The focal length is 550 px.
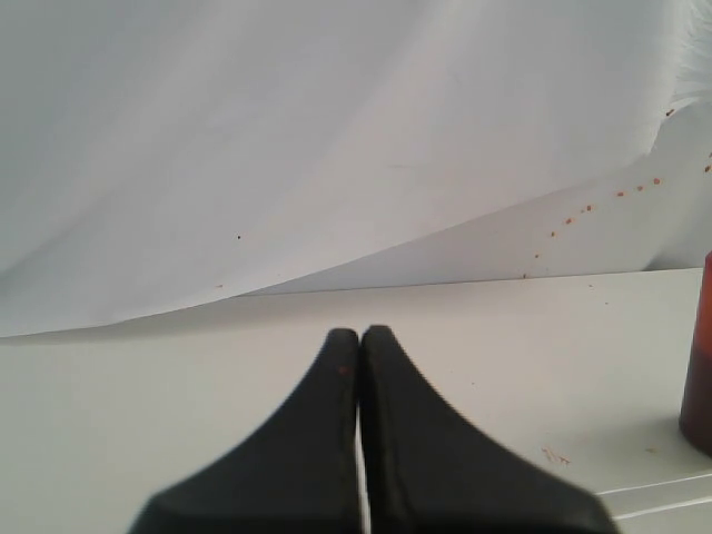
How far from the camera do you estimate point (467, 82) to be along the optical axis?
573 mm

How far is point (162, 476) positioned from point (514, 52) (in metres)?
0.51

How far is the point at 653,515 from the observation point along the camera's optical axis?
35.9cm

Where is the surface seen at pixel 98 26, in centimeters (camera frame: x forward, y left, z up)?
(56.2, 26.0, 22.0)

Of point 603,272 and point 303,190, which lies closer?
point 303,190

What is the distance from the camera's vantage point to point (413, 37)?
1.829 ft

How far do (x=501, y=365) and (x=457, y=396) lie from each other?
0.07 metres

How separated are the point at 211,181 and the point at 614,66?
0.45 metres

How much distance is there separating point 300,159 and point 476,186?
19.7cm

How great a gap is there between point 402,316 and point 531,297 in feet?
0.54

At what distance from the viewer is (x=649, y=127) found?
23.31 inches

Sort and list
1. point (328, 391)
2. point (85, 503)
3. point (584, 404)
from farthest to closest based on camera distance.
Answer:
point (584, 404)
point (85, 503)
point (328, 391)

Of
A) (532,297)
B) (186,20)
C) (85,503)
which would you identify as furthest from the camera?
(532,297)

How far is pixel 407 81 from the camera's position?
0.57m

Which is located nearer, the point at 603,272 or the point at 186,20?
the point at 186,20

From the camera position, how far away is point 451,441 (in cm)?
7.4

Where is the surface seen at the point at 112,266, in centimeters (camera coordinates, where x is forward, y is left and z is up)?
(64.6, 28.3, -2.8)

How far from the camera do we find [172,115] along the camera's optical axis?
591 millimetres

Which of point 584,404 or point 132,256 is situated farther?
point 132,256

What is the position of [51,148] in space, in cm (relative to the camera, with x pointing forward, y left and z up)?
(60.5, 33.0, 10.3)

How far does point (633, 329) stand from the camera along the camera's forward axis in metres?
0.59

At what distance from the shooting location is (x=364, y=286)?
2.390ft

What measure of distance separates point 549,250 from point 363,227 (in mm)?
257
